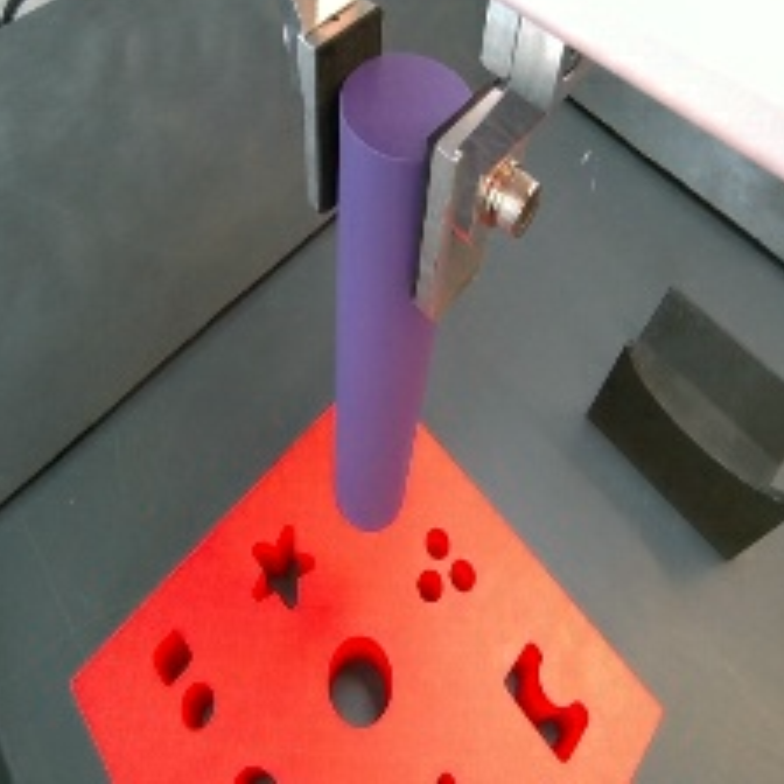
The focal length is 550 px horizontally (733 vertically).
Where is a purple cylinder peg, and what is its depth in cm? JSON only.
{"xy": [383, 295], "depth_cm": 15.7}
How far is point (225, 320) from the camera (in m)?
0.46
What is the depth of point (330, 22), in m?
0.14
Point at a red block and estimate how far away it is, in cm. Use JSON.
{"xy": [355, 645], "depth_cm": 31.5}
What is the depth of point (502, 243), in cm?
49.8
